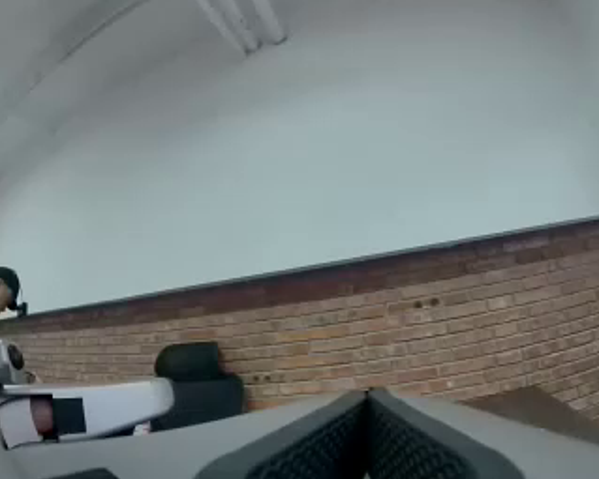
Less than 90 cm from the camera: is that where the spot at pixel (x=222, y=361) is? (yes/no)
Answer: no
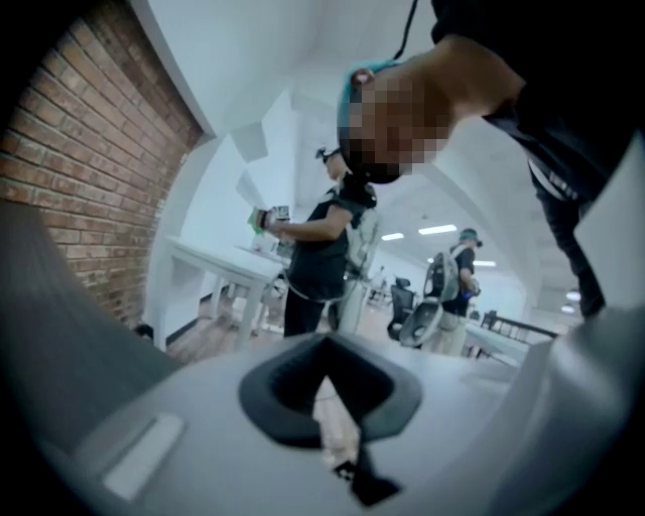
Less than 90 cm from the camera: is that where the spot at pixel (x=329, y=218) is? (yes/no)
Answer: yes
